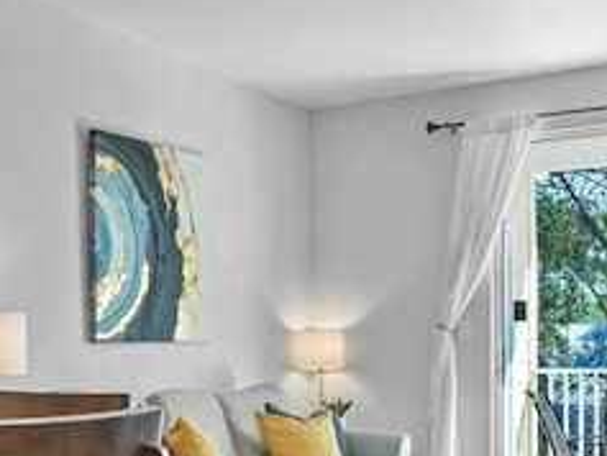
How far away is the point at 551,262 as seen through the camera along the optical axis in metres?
9.46

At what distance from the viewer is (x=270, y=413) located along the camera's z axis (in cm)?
530

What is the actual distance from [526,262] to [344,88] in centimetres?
157

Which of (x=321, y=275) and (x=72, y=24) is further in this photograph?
(x=321, y=275)

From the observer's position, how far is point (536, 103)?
6.43 meters

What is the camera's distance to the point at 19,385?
4701 millimetres

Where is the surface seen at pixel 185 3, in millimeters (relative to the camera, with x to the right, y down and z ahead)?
(-556, -1035, 5029)

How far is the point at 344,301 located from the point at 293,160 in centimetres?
98

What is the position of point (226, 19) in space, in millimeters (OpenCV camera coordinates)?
(-381, -1008, 5264)

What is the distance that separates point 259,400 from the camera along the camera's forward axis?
18.4 feet

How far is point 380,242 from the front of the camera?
22.3ft

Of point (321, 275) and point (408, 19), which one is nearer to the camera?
point (408, 19)

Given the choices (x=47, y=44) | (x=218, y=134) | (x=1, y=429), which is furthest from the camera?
(x=218, y=134)

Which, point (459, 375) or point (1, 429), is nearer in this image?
point (1, 429)

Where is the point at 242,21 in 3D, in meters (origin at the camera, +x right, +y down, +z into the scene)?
(-0.31, -1.00, 5.31)

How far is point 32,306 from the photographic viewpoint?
4.66 meters

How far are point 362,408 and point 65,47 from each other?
3029mm

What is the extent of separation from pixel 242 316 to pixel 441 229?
1.37 meters

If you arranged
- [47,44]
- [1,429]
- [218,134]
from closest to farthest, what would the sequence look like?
1. [1,429]
2. [47,44]
3. [218,134]

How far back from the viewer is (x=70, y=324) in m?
4.87

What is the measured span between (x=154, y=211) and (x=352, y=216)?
5.90ft

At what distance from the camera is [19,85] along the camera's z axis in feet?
15.5

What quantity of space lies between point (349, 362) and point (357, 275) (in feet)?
1.86
